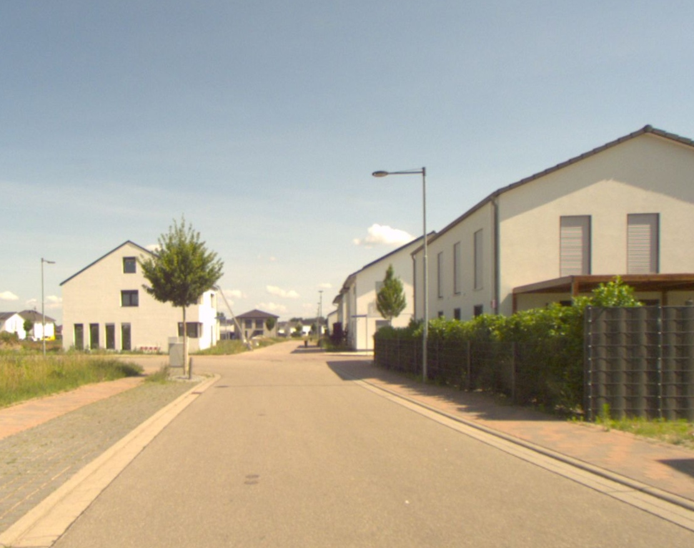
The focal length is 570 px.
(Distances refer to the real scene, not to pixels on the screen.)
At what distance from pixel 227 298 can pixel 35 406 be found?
129 feet

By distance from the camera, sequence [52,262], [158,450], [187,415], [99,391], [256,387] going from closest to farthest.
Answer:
1. [158,450]
2. [187,415]
3. [99,391]
4. [256,387]
5. [52,262]

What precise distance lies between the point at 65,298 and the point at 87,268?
321cm

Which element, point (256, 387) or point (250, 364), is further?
point (250, 364)

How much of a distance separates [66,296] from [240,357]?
59.9ft

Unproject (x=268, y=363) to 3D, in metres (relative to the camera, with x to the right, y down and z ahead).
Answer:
(-5.46, 5.33, 33.64)

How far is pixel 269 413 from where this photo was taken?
40.4ft

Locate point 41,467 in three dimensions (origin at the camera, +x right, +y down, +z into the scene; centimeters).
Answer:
(-411, 249, 655)

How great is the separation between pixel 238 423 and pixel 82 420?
3.23 meters

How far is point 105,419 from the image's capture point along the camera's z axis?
1082cm

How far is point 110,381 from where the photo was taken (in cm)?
1886

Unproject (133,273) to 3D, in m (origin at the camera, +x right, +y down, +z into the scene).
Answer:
(-18.93, -0.30, 45.66)

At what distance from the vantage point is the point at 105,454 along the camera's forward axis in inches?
298

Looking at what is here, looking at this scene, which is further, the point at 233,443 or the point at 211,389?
the point at 211,389

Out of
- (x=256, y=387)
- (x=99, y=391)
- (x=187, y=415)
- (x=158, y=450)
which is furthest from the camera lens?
(x=256, y=387)

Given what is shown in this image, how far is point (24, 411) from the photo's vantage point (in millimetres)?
11325

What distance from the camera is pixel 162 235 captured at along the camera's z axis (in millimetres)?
20898

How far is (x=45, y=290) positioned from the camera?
1224 inches

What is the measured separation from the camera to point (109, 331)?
45.2m

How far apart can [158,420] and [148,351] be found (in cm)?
3677

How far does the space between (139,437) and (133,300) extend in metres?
39.7

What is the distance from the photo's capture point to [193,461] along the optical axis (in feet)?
24.1

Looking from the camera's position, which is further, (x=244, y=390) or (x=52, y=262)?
(x=52, y=262)
